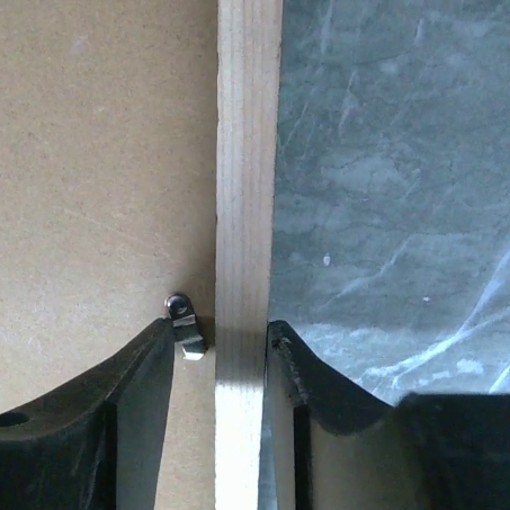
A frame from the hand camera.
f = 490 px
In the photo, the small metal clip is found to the left of the gripper.
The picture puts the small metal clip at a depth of 6 inches.
